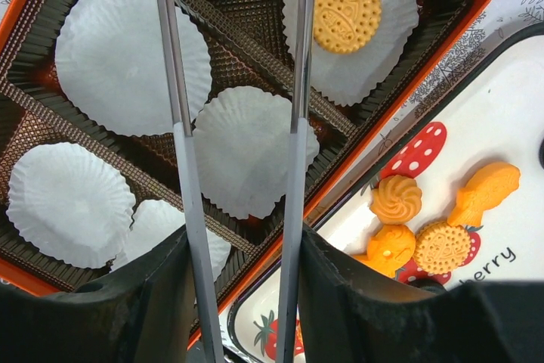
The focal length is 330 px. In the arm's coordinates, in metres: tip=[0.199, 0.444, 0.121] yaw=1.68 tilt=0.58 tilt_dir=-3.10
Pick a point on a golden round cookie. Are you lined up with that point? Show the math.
Golden round cookie: pixel (443, 245)
Going straight down, the gripper lands at: (240, 168)
Offset right in the picture ≈ 0.170 m
Offset up in the picture ≈ -0.069 m
Picture right, in the arm's axes = (cos(yaw), sin(yaw)) = (cos(1.68), sin(1.68)) = (-0.109, 0.994)
Picture up, in the arm's axes = (-sin(yaw), cos(yaw)) = (-0.994, -0.109)
Move = offset right × picture right + offset up × picture up = 0.170 × (-0.109, 0.994) + (-0.069) × (-0.994, -0.109) = (0.050, 0.177) m
New position = tip + move = (0.199, 0.444) + (0.050, 0.177) = (0.249, 0.621) m
Length of the move = √(0.050² + 0.177²) = 0.184 m
Lined up (within 0.02 m)? 0.184 ≥ 0.02, so no
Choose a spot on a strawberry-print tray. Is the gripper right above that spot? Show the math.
Strawberry-print tray: pixel (487, 125)
Going straight down, the gripper lands at: (240, 168)
Offset right in the picture ≈ 0.194 m
Offset up in the picture ≈ 0.030 m
Picture right, in the arm's axes = (cos(yaw), sin(yaw)) = (cos(1.68), sin(1.68)) = (-0.109, 0.994)
Picture up, in the arm's axes = (-sin(yaw), cos(yaw)) = (-0.994, -0.109)
Move = offset right × picture right + offset up × picture up = 0.194 × (-0.109, 0.994) + 0.030 × (-0.994, -0.109) = (-0.051, 0.190) m
New position = tip + move = (0.199, 0.444) + (-0.051, 0.190) = (0.148, 0.634) m
Length of the move = √((-0.051)² + 0.190²) = 0.197 m
Lined up (within 0.02 m)? 0.197 ≥ 0.02, so no
